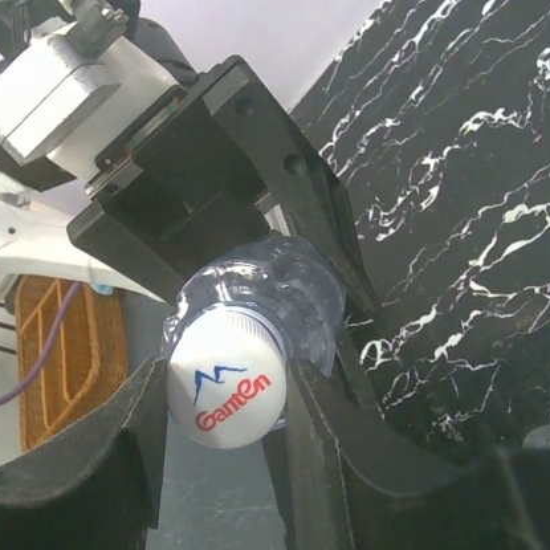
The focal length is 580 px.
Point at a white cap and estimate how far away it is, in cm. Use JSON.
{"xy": [225, 375], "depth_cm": 13.7}
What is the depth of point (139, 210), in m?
0.267
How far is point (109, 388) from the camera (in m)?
0.885
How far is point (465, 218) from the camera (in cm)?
49.0
